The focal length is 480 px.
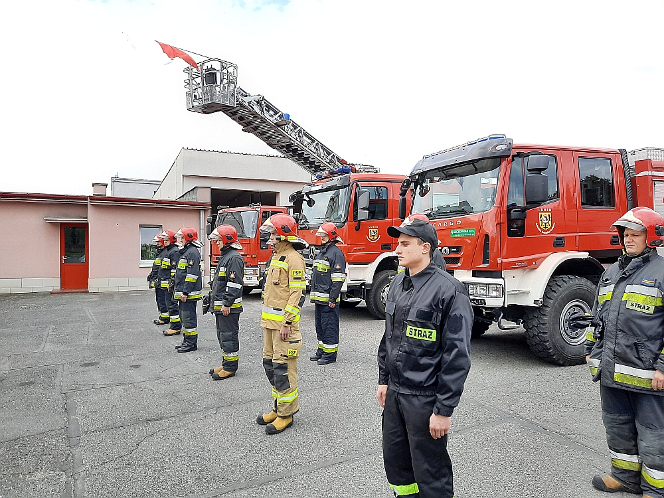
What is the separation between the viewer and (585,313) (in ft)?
21.5

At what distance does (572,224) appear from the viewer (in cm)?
658

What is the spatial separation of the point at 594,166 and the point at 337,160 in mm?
10672

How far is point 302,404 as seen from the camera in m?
5.22

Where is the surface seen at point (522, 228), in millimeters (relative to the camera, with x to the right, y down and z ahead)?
(2507, -267, 6270)

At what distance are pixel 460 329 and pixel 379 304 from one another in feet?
26.6

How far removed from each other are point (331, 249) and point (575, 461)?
460cm

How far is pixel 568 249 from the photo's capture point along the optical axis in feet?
21.6

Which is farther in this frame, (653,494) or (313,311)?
(313,311)

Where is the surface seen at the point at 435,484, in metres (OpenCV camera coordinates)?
(0.55, 1.25, 2.52)

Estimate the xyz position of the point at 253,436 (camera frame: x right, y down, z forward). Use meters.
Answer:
(-0.72, 1.71, 4.35)

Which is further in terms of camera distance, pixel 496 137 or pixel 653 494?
pixel 496 137

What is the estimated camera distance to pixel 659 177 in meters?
6.98

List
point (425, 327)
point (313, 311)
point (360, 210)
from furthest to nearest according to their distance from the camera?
point (313, 311), point (360, 210), point (425, 327)

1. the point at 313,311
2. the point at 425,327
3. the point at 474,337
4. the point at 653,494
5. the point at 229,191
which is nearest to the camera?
the point at 425,327

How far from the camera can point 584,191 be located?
264 inches

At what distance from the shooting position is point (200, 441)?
4.23 metres

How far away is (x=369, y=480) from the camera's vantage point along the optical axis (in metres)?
3.49

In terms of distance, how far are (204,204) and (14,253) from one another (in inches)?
269

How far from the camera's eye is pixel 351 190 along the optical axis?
1023cm

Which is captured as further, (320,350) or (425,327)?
(320,350)

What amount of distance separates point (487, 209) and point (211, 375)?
14.0 ft

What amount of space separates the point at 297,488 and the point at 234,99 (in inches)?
547
